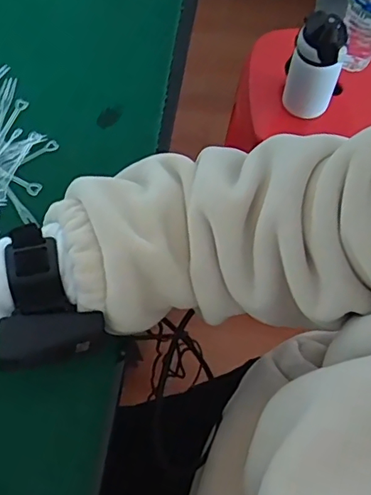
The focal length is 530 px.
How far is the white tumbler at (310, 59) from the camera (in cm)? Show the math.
Edges: (330, 13), (298, 118)
Actual size: about 16.8 cm
Size in pixels = sqrt((330 - 298)^2 + (118 - 13)^2) = 110 px
Distance from the camera = focal length * actual size / size in pixels = 530 * 16.8 / 110 = 80.9 cm
